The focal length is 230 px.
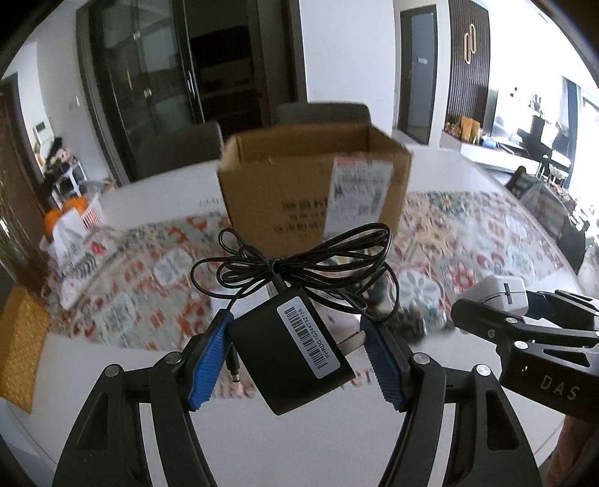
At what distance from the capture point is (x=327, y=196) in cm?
26.6

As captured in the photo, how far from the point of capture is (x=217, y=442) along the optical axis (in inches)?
6.77

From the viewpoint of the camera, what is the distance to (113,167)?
4.267 feet

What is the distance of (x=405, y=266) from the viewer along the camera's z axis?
1.033ft

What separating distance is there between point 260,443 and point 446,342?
0.799ft

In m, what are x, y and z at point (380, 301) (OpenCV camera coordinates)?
(0.103, 0.056, 0.265)

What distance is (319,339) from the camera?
9.4 cm

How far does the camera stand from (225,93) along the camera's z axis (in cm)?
250.7

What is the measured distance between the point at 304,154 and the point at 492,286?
1.117 ft

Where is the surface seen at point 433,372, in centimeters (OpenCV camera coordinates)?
(4.8, 4.2, 6.3)

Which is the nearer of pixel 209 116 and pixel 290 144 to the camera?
pixel 290 144

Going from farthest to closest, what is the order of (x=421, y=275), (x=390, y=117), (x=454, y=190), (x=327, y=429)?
(x=390, y=117)
(x=454, y=190)
(x=421, y=275)
(x=327, y=429)

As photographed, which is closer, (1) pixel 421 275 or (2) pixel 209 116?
(1) pixel 421 275

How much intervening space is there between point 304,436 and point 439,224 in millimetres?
403

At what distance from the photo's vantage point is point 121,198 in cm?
57.9

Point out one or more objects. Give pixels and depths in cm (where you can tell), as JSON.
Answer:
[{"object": "tissue pack", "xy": [71, 232]}, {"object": "black power adapter", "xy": [290, 350], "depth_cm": 9.3}, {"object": "open cardboard box", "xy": [315, 180], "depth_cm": 24.9}]

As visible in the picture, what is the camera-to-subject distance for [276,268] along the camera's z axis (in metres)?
0.123

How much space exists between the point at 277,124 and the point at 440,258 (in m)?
0.736
